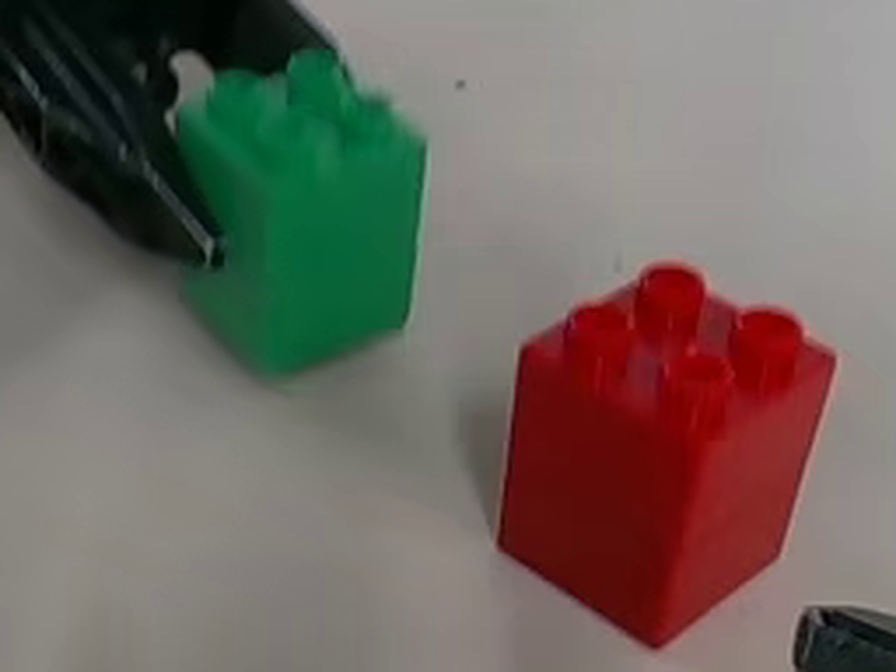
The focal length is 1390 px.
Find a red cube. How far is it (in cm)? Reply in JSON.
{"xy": [663, 453], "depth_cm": 18.0}
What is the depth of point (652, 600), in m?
0.192
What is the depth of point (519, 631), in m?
0.200
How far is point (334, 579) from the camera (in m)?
0.209
